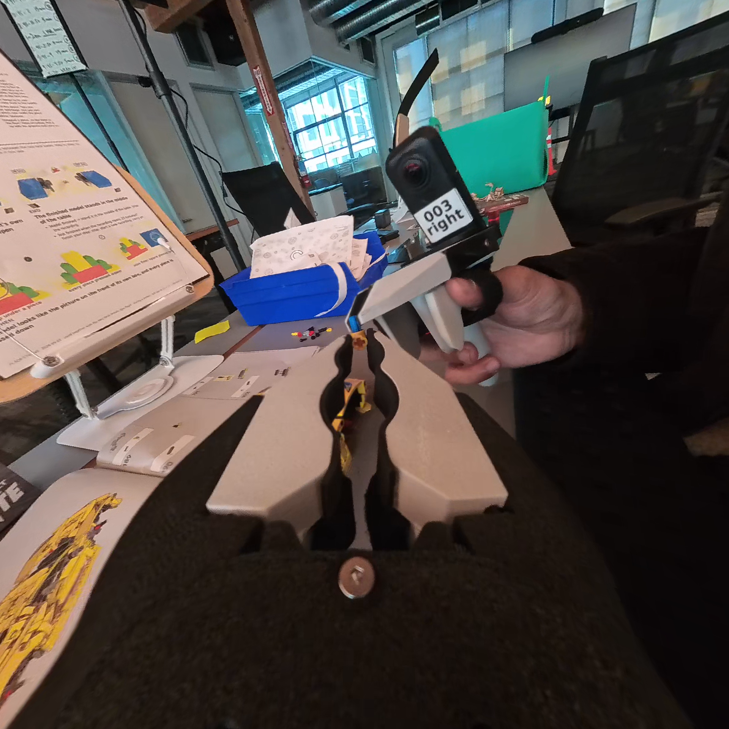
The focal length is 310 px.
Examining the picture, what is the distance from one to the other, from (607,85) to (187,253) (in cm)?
133.4

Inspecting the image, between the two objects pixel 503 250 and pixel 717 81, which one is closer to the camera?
pixel 503 250

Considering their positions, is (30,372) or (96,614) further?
(30,372)

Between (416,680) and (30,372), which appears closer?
(416,680)

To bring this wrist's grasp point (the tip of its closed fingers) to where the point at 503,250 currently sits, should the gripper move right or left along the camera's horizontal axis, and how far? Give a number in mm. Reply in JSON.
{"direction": "right", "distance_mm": 303}

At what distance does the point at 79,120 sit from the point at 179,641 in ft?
16.230

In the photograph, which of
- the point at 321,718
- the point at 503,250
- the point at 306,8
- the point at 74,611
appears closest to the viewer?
the point at 321,718

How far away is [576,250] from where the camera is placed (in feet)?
0.833

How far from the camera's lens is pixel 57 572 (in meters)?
0.253

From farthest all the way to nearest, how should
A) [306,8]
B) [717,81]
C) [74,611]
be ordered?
[306,8] > [717,81] > [74,611]

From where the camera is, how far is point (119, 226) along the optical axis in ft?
1.427

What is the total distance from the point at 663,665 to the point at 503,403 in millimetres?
193

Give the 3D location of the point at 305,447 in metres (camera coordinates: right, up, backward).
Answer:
(-0.015, -0.021, -0.077)

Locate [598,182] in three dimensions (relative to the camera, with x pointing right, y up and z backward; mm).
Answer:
(764, 597, -1000)

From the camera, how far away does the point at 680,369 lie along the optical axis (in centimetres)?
25.0

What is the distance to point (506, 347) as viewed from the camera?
0.808 feet

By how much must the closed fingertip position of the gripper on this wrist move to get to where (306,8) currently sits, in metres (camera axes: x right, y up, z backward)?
(-0.806, 4.942, -4.106)

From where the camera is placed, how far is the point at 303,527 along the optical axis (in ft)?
0.238

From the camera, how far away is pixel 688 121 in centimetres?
78.4

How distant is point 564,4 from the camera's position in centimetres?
475.0

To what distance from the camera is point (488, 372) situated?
0.229 metres

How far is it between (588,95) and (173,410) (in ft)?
4.946

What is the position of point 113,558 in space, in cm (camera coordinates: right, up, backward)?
(-4.6, -3.5, -5.6)

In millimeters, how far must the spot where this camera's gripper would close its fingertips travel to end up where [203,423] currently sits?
318

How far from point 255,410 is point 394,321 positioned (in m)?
0.127

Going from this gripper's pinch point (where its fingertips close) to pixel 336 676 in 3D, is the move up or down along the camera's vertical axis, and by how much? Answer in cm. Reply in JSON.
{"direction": "down", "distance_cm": 5.5}

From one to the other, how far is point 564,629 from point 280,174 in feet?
6.073
